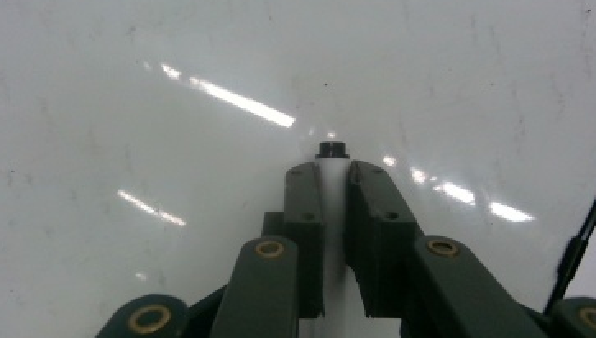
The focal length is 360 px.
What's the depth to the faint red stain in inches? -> no faint red stain visible
